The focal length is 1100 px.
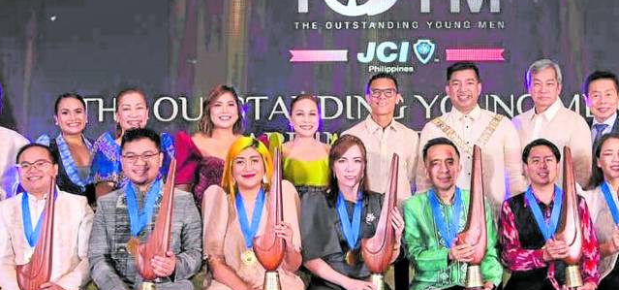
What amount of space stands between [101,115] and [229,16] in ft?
2.83

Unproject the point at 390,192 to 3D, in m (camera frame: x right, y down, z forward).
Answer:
(0.39, 0.23, 5.19)

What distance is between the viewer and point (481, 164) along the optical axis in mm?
5453

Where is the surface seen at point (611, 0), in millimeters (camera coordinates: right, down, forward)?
(1624, -776, 5829)

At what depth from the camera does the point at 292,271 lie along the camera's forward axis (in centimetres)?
529

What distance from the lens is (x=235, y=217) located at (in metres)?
5.27

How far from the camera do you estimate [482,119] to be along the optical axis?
5.69 meters

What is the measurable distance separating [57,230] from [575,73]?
9.13ft

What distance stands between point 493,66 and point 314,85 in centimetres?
96

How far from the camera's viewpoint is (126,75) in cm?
592

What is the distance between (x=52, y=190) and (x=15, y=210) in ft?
1.03

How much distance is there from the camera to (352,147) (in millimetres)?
5293

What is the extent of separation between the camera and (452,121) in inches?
225

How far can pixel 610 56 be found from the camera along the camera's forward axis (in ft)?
19.0

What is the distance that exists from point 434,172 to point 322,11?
1180 mm

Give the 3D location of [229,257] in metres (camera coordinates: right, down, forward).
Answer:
(-0.38, 0.54, 5.25)

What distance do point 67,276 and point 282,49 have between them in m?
1.65

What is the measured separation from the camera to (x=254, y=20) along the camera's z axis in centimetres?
593
